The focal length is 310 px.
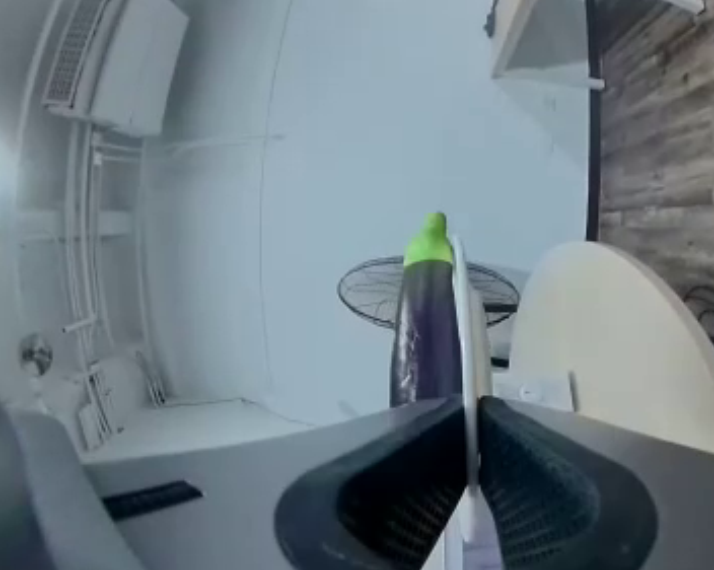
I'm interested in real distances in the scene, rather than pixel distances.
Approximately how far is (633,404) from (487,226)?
1500mm

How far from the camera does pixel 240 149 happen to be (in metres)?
1.979

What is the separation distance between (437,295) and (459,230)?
1670mm

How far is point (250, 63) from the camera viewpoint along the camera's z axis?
187.7 cm

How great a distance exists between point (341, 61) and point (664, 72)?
1.840 m

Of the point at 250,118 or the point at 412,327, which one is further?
the point at 250,118

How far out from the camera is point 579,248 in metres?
0.477

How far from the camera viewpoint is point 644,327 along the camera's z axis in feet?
0.914

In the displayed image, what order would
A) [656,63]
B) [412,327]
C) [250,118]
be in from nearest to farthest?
[412,327] < [656,63] < [250,118]

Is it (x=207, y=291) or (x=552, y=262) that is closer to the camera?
(x=552, y=262)

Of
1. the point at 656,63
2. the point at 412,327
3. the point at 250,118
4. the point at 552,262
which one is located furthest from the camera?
the point at 250,118

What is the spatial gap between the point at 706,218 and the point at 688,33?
83.9cm

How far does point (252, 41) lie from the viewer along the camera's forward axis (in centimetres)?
185.1

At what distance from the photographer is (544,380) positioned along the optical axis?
1.602ft

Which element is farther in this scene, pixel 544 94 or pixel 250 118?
pixel 250 118

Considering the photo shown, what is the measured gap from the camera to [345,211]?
1.855 meters

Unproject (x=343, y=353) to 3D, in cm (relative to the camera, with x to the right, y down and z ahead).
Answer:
(-9.1, 43.2, 201.0)

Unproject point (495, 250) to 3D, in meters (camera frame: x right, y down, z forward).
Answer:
(0.796, -0.195, 1.653)

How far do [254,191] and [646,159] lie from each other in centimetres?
226.7

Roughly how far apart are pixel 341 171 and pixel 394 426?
1.879 m

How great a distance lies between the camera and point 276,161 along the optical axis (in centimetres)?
192.3

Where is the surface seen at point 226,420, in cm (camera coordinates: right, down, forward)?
(-90.8, 89.4, 209.4)

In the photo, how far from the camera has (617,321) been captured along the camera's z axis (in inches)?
13.50
